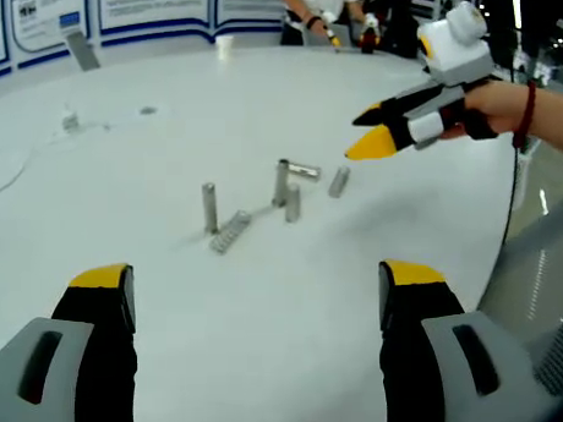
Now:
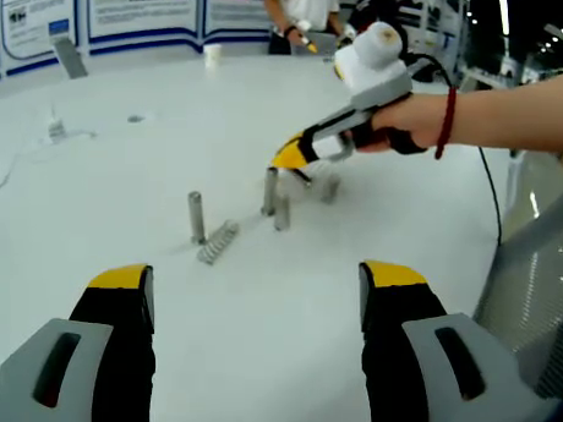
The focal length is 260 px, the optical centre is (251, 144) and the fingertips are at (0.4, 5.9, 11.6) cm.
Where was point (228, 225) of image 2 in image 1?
[240, 216]
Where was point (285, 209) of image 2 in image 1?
[296, 201]
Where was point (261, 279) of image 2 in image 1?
[271, 269]
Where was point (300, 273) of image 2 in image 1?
[309, 264]
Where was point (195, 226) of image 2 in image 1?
[208, 217]
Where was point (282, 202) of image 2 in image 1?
[292, 194]
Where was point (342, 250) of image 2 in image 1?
[351, 243]
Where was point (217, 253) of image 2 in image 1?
[229, 243]
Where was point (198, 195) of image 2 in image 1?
[212, 186]
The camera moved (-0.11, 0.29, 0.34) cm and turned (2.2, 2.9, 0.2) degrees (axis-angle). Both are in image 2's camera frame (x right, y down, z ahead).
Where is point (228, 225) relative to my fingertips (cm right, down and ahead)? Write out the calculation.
Same point in image 1: (240, 216)
Lens distortion: small
With the camera's turn undone = (240, 216) rotated by (-2.2, -2.9, -0.2) degrees = (227, 227)
Disparity in y = 227 - 225 = 2 px, too small to triangulate
Depth ~ 25.5 cm
Right of the camera ~ -2.4 cm
Down from the camera ~ 8.3 cm
From the fingertips = (right, down, depth) - fingertips = (-2.4, 8.3, 25.5) - (0.4, 5.9, 11.6) = (-2.8, 2.4, 13.9) cm
Would the fingertips close on that exact spot? no
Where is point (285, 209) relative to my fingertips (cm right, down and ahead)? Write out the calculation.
Same point in image 1: (296, 201)
Lens distortion: small
With the camera's turn undone = (296, 201) rotated by (-2.2, -2.9, -0.2) degrees = (283, 211)
Disparity in x = 283 - 285 = -2 px, too small to triangulate
Depth ~ 27.9 cm
Right of the camera ~ 3.8 cm
Down from the camera ~ 7.2 cm
From the fingertips = (right, down, depth) - fingertips = (3.8, 7.2, 27.9) - (0.4, 5.9, 11.6) = (3.4, 1.3, 16.3) cm
Would the fingertips close on that exact spot? no
